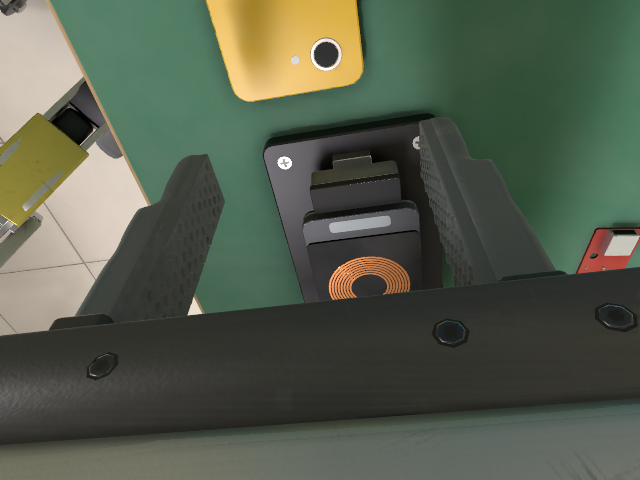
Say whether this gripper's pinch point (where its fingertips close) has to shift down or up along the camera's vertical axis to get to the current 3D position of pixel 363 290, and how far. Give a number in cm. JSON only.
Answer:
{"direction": "down", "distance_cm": 5.2}

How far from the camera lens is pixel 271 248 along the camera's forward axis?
0.844 ft

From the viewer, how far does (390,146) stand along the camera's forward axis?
20.7 cm

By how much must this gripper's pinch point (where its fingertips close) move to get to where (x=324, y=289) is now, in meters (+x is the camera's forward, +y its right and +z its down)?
(0.077, 0.004, 0.051)

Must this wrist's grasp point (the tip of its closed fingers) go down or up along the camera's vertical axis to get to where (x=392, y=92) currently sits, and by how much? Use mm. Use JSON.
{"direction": "up", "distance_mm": 40}

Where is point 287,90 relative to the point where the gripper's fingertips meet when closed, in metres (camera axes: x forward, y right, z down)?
(0.042, -0.013, -0.039)

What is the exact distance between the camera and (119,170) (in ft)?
3.765

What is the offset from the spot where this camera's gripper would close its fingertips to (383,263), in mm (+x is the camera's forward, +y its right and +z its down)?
(65, 32, 37)

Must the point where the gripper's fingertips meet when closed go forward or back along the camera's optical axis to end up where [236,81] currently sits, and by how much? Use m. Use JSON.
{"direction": "forward", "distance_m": 0.040}

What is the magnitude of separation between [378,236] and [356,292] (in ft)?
0.123

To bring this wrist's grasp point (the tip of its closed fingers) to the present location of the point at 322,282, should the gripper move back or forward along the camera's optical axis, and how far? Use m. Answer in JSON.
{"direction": "forward", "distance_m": 0.074}

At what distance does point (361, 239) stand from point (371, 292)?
35mm

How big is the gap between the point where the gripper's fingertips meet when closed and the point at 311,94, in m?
0.064

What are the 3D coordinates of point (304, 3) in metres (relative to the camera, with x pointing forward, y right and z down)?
(0.172, -0.006, -0.091)

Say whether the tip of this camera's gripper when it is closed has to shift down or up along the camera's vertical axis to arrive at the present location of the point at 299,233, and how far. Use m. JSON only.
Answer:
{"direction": "down", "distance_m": 0.022}

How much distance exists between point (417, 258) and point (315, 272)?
50 millimetres

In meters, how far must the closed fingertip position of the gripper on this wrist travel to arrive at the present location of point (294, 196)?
0.076

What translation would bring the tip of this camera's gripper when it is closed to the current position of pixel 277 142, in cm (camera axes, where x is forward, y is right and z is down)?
(5.8, -1.8, -2.0)

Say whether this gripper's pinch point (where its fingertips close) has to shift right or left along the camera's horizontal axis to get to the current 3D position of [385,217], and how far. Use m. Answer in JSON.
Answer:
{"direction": "right", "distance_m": 0.031}

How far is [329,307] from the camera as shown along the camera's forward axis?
0.067 meters
